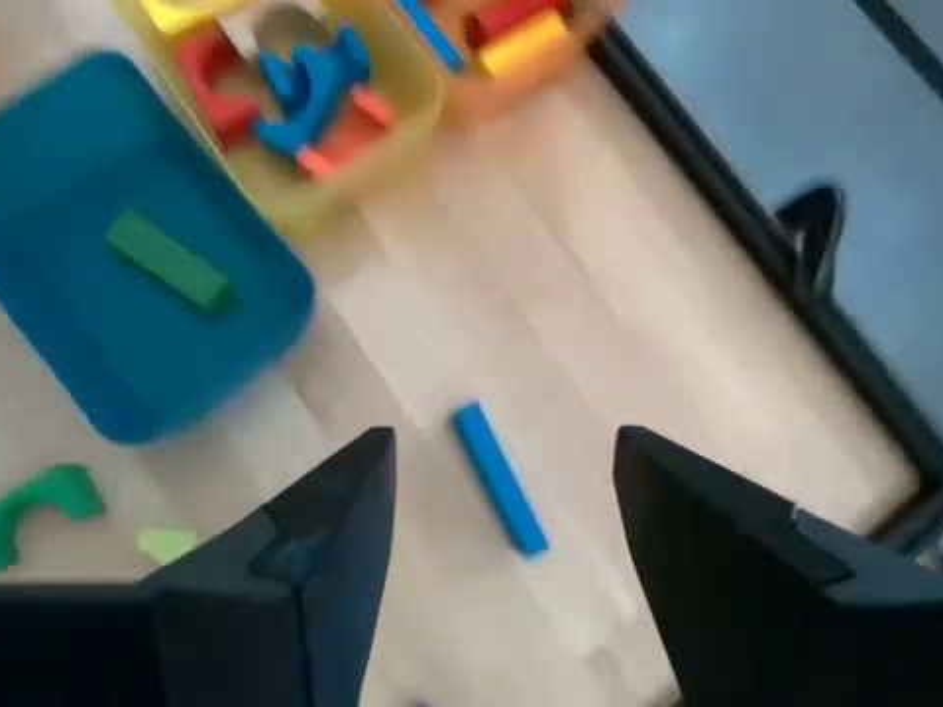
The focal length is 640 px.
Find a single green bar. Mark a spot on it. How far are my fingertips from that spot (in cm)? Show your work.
Where the fingertips would meet: pixel (510, 463), depth ≈ 10.9 cm
Single green bar: pixel (171, 266), depth ≈ 36.8 cm
Forward = object depth - fingertip depth = 36.8 - 10.9 = 25.9 cm
Right of the fingertips ≈ -16.9 cm
Down from the fingertips ≈ -6.9 cm
Total distance = sqrt(forward^2 + right^2 + down^2) = sqrt(25.9^2 + (-16.9)^2 + (-6.9)^2) = 31.7 cm
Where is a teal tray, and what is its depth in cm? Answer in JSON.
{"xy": [36, 136], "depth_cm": 34.8}
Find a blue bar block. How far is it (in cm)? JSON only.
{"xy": [496, 478], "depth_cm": 35.7}
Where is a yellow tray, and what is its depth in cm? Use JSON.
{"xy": [407, 134], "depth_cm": 34.7}
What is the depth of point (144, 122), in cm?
38.0
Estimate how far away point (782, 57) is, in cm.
141.9
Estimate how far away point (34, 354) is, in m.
0.368
